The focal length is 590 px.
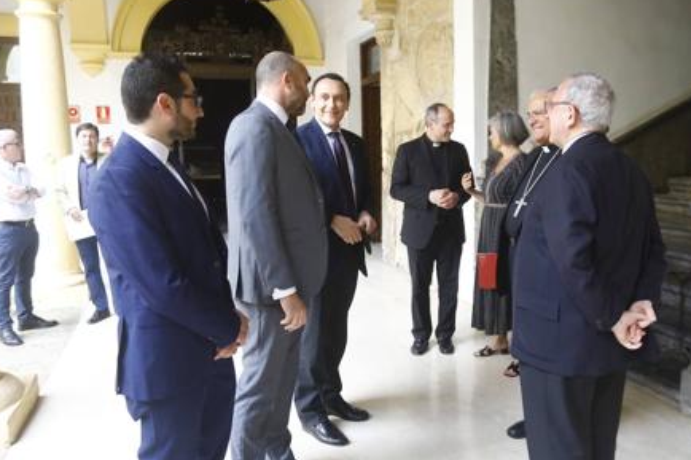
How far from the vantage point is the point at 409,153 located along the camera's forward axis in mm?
3755

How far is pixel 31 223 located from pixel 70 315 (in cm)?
92

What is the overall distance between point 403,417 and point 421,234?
1.17 metres

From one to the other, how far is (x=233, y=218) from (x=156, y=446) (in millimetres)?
764

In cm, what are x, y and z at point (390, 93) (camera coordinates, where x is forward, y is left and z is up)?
(652, -51, 154)

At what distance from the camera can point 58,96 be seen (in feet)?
19.4

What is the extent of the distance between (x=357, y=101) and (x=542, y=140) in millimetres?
6457

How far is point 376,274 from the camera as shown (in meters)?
6.51

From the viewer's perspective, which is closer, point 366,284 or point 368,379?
point 368,379

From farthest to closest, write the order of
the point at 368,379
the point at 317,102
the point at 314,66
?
1. the point at 314,66
2. the point at 368,379
3. the point at 317,102

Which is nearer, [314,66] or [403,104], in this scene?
[403,104]

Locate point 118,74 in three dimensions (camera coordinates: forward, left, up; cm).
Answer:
(938, 348, 243)

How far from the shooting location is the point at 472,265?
5083 millimetres

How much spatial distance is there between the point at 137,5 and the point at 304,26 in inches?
101

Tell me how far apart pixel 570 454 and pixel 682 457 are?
3.56 ft

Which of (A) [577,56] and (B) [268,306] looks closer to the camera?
(B) [268,306]

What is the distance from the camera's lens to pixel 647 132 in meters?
4.99

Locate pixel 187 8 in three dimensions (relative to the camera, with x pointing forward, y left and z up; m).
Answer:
(9.93, 2.61, 3.69)

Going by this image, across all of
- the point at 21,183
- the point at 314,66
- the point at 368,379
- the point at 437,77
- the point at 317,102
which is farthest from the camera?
the point at 314,66

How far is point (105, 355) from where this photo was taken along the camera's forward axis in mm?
4198

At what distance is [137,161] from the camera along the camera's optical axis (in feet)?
5.23

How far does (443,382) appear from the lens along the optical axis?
347 cm

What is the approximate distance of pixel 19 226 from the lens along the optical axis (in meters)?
4.58
